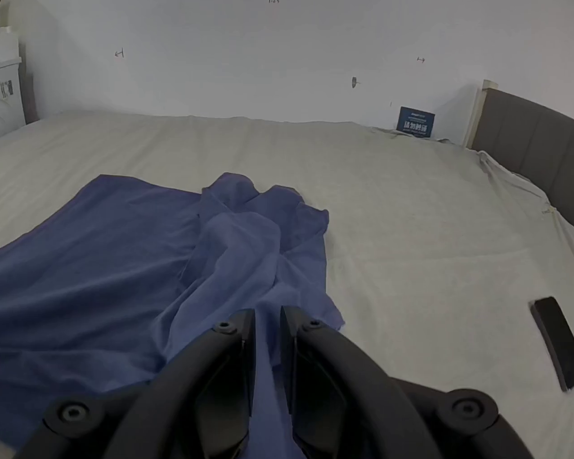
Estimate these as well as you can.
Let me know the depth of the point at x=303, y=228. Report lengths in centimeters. 33.2
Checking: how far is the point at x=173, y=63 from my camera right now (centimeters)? 79.3
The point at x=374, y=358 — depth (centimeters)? 22.2
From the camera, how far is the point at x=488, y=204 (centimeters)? 48.8
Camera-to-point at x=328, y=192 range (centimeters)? 45.6
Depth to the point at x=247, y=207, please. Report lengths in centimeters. 35.9
